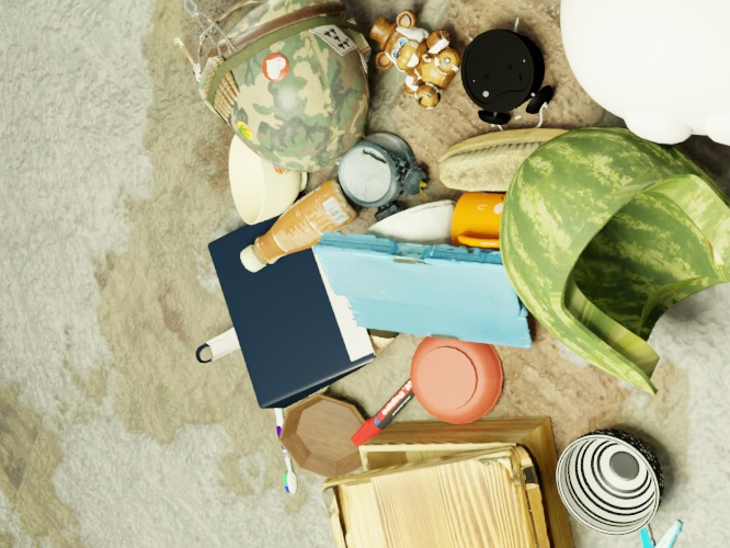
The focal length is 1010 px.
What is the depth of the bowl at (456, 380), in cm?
123.0
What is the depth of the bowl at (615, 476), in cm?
114.5
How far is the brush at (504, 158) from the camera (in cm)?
111.5
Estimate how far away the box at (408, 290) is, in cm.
115.2
